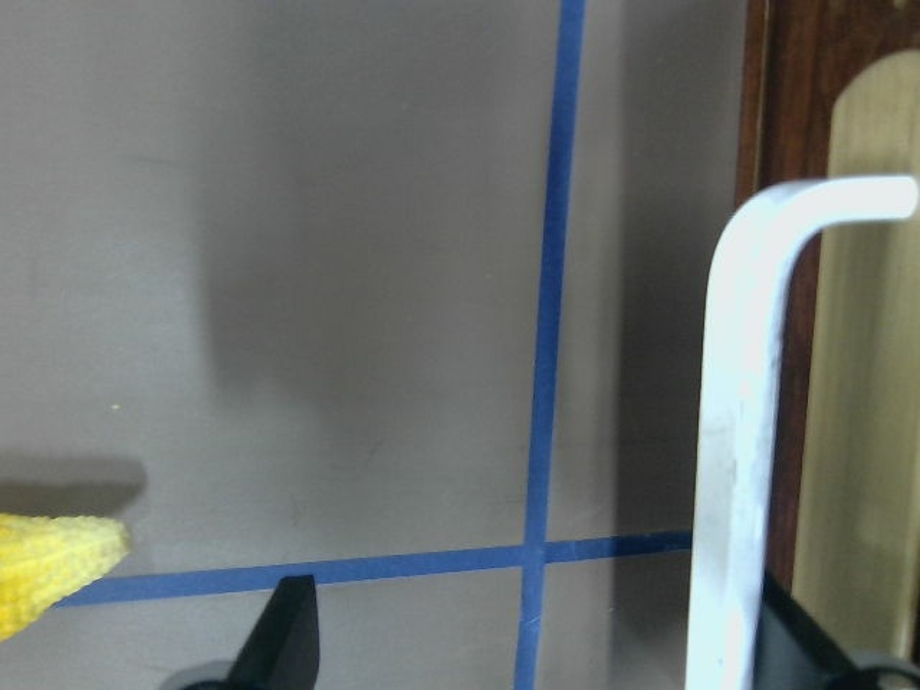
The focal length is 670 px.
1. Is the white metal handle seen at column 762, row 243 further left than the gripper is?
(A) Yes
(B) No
(B) No
